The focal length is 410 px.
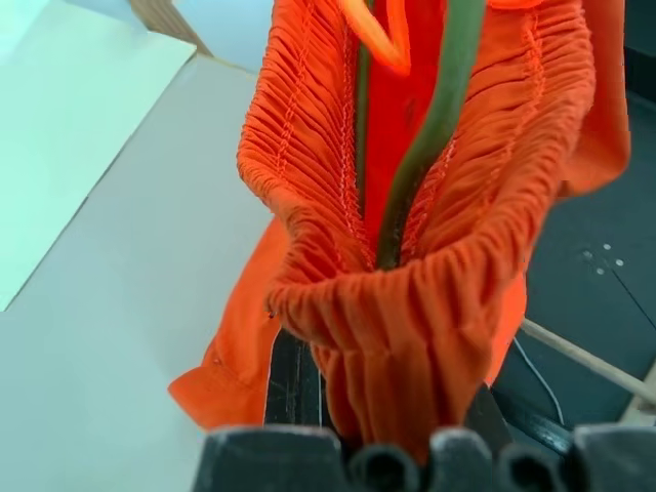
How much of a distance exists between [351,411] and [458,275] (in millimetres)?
29

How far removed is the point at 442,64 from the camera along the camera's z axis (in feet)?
0.25

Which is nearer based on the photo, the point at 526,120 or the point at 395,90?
the point at 526,120

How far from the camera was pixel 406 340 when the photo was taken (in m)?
0.06

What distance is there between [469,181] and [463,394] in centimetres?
3.9

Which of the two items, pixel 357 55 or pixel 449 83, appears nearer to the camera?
pixel 449 83

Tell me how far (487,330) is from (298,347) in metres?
0.03

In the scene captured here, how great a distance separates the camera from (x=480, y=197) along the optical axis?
0.07 meters

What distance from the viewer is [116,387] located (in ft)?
1.12

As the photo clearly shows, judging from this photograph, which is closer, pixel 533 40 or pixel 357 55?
pixel 533 40

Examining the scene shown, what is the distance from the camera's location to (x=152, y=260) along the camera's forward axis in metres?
0.39

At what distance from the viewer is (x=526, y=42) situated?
3.31 inches

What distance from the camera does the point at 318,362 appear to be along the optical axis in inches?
2.77

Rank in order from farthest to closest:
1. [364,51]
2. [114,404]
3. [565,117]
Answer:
[114,404]
[364,51]
[565,117]

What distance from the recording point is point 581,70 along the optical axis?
76 mm

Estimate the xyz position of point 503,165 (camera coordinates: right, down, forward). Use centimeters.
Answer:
(3.4, -1.5, 7.5)

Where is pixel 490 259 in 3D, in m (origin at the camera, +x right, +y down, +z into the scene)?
(0.025, 0.002, 0.060)

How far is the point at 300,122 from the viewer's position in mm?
103

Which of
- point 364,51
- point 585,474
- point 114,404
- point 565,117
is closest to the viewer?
point 585,474

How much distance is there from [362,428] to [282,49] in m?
0.09

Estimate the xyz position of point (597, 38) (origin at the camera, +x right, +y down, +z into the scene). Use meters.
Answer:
(0.076, -0.058, 0.110)

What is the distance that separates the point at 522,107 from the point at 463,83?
0.043 feet
